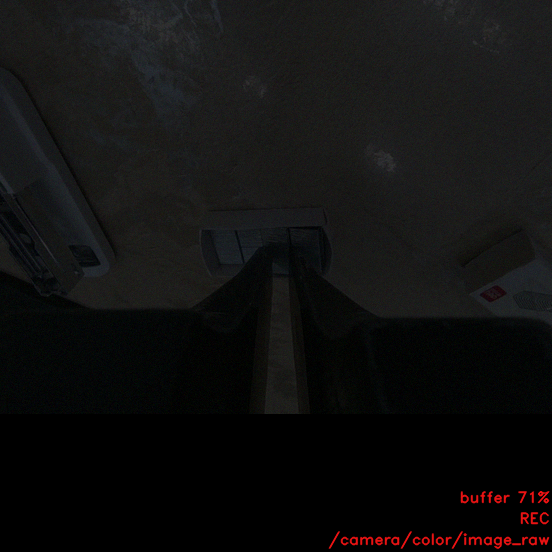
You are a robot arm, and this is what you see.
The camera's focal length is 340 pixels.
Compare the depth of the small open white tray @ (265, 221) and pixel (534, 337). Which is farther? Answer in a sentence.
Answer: In this photo, of the small open white tray @ (265, 221) and pixel (534, 337), the more distant one is the small open white tray @ (265, 221).
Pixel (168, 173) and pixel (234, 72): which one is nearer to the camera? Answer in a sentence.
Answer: Measured from the camera, the closer of pixel (168, 173) and pixel (234, 72) is pixel (234, 72).
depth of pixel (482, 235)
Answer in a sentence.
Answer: The camera depth at pixel (482, 235) is 5.8 inches.
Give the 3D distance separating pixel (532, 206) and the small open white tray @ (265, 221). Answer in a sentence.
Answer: The direct distance between pixel (532, 206) and the small open white tray @ (265, 221) works out to 4.4 inches.
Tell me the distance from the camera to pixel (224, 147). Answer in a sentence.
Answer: From where the picture was taken, pixel (224, 147) is about 5.4 inches away.
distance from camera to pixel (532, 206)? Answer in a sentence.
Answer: The camera is separated from pixel (532, 206) by 5.4 inches.
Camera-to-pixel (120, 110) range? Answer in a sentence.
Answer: The photo places pixel (120, 110) at a depth of 5.3 inches.
